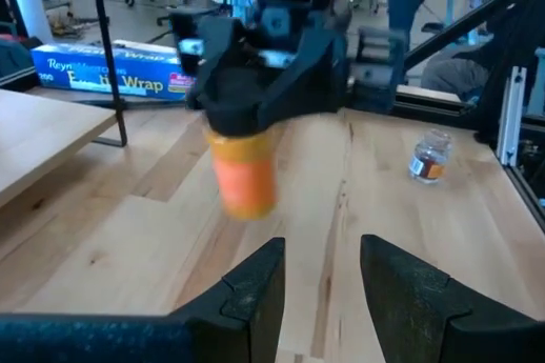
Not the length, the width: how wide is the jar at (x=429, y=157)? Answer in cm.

3.9 cm

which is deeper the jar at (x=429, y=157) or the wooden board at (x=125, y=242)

The jar

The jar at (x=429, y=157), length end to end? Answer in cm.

6.5 cm

